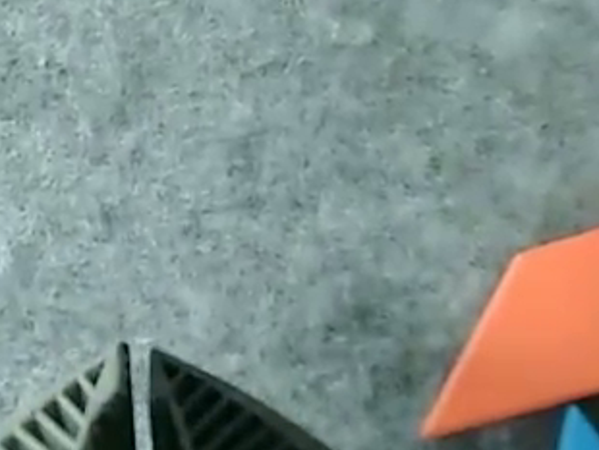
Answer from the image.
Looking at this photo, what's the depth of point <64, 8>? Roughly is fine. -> about 0.20 m
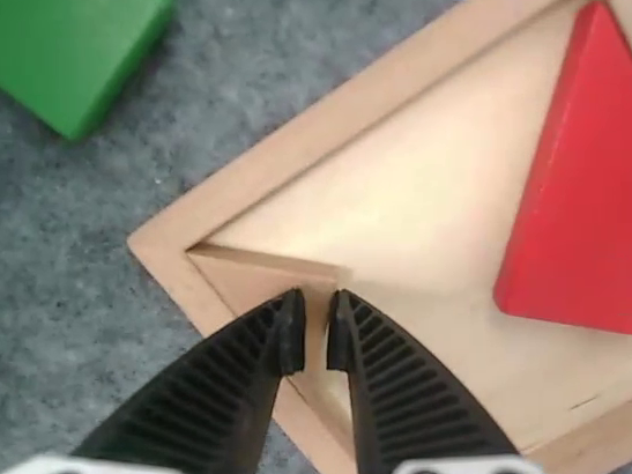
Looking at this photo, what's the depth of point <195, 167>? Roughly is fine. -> about 0.13 m
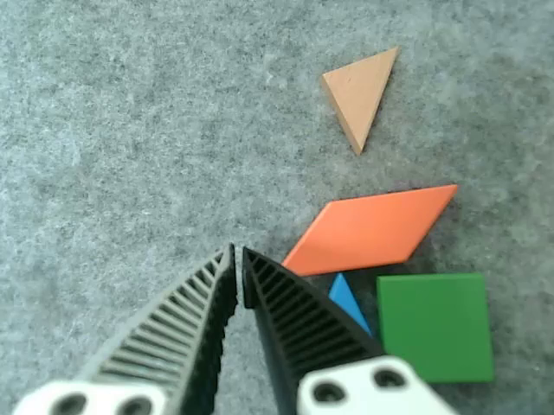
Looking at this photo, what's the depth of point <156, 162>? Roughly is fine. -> about 0.16 m
